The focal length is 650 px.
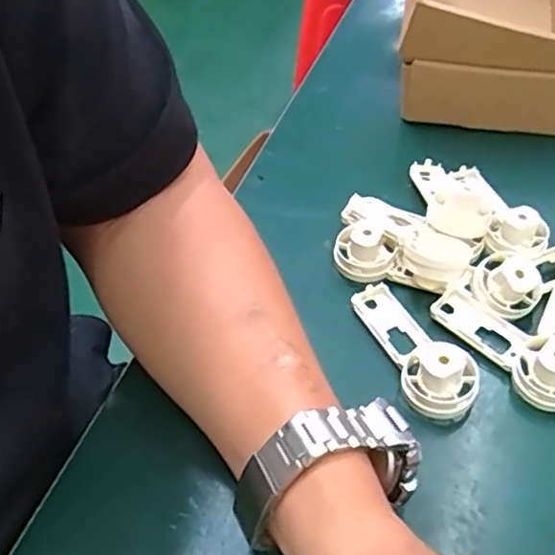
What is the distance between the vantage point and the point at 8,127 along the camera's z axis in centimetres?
26.0

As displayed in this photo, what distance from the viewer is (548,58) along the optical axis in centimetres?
45.0

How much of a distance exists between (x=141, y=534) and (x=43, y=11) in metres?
0.230

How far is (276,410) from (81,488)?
11.8 cm

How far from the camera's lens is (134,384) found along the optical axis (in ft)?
1.194

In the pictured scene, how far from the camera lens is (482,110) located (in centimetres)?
49.0

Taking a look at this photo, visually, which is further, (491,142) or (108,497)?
(491,142)

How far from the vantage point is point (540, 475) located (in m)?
0.318

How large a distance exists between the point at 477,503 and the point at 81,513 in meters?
0.189

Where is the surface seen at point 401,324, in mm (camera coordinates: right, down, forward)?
(73, 27, 376)

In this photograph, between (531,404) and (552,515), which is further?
(531,404)

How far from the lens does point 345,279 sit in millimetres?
409

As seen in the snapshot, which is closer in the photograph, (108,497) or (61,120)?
(61,120)

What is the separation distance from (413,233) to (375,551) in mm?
221

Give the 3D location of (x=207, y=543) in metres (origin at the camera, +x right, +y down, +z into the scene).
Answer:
(-0.031, 0.122, 0.303)

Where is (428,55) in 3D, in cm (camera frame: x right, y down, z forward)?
(11.0, -16.2, 46.3)

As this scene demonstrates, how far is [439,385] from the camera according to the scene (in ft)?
1.096

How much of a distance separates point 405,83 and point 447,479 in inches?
11.99

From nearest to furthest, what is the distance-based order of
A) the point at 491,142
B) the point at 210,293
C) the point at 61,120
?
the point at 61,120
the point at 210,293
the point at 491,142

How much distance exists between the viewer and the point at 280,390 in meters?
0.282

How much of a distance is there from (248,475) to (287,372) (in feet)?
0.153

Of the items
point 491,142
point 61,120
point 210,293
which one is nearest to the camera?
point 61,120

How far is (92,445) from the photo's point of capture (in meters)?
0.344
